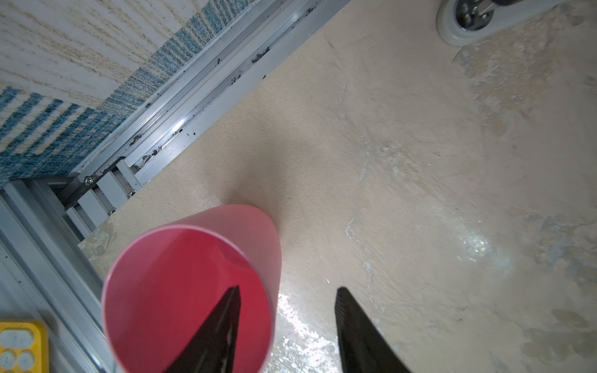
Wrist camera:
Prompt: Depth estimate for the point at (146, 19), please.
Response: 166 mm

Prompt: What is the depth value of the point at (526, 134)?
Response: 169 mm

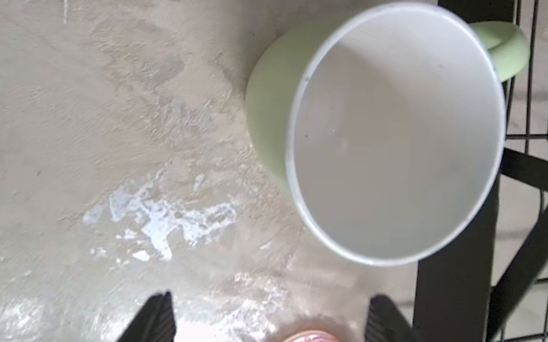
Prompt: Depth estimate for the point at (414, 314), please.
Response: 257 mm

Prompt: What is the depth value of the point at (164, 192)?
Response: 221 mm

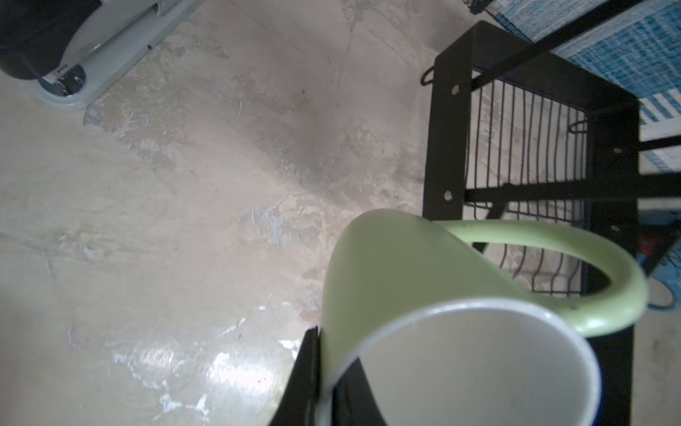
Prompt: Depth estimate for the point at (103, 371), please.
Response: 185 mm

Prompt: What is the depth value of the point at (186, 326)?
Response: 203 mm

